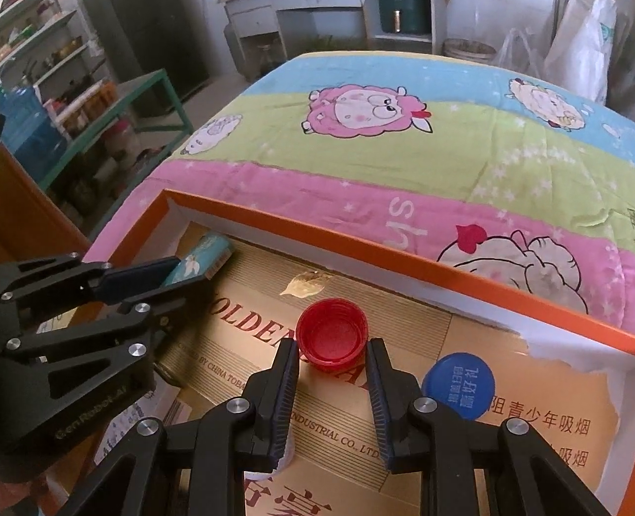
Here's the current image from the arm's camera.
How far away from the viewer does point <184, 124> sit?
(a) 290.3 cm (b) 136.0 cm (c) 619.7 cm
b
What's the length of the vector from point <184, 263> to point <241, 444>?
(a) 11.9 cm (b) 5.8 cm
a
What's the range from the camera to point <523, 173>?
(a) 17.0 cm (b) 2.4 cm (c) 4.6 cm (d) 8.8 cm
a
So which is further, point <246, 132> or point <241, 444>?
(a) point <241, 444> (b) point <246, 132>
b
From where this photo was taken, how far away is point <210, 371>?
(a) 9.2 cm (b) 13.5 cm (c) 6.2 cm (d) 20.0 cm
b
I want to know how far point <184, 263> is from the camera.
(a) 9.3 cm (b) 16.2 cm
b
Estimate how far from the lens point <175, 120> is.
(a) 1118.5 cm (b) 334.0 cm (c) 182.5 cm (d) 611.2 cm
c
